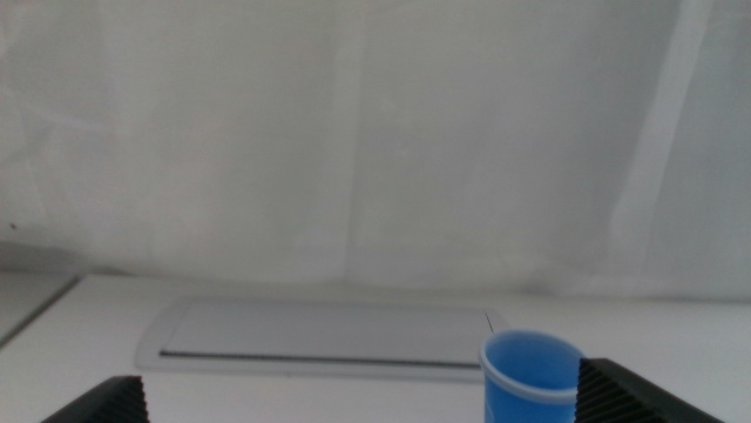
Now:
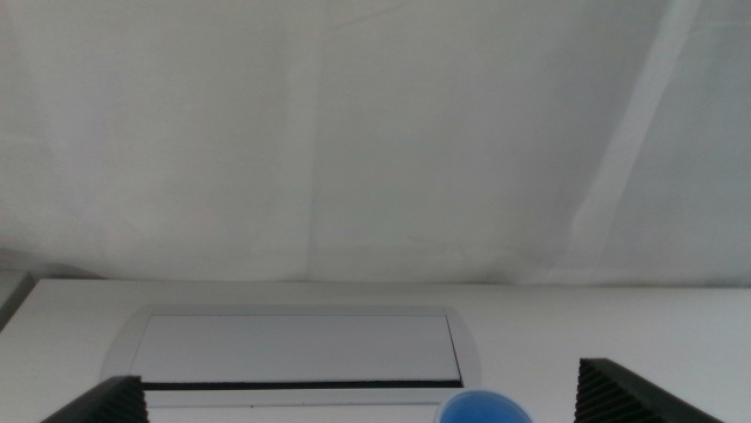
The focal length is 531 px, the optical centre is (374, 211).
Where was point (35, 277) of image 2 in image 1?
[82, 276]
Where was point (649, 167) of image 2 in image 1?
[684, 166]
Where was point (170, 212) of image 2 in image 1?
[218, 204]
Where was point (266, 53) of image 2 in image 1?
[316, 41]
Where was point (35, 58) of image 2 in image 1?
[114, 48]
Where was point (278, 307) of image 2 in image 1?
[316, 301]
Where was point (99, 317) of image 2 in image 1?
[140, 305]
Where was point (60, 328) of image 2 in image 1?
[102, 312]
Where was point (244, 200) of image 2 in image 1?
[288, 192]
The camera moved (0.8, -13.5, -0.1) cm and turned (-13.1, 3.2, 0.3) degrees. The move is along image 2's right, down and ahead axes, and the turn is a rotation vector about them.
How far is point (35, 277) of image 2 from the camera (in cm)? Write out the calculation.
Match in image 1: (82, 276)
Lens distortion: small
Corrected for the turn = (82, 276) rotated by (13.1, -3.2, -0.3) degrees = (43, 156)
Disparity in y = 156 - 277 = -121 px
Pixels from centre = 156 - 211 = -55 px
Depth = (focal length * move down - pixels from centre * move ahead) / disparity = (531 * (-13.5) - (-55) * (-0.1)) / (-121) = (-7168.5 - 5.5) / (-121) = -7174 / (-121) = 59.3 cm
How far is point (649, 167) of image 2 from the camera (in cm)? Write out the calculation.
Match in image 1: (684, 166)
Lens distortion: small
Corrected for the turn = (684, 166) rotated by (13.1, -3.2, -0.3) degrees = (658, 41)
Disparity in y = 41 - 167 = -126 px
Pixels from centre = 41 - 211 = -170 px
Depth = (focal length * move down - pixels from centre * move ahead) / disparity = (531 * (-13.5) - (-170) * (-0.1)) / (-126) = (-7168.5 - 17) / (-126) = -7185.5 / (-126) = 57.0 cm
